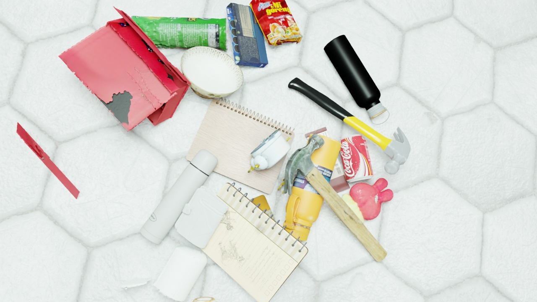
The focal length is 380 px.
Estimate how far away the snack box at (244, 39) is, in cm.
92.4
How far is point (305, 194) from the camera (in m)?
0.823
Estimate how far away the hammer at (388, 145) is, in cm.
89.1
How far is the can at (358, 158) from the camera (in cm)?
89.7
